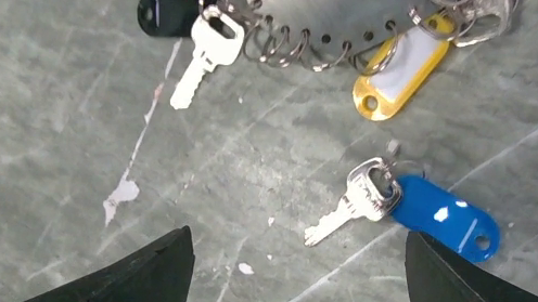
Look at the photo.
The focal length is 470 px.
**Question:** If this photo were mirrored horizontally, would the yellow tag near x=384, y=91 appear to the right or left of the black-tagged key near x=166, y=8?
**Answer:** left

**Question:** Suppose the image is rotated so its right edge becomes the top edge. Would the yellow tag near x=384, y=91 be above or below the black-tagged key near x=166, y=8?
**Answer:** above

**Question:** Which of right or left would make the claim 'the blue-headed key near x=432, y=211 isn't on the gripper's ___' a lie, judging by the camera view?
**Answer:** right

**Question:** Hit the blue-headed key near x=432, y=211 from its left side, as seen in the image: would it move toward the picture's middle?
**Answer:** no

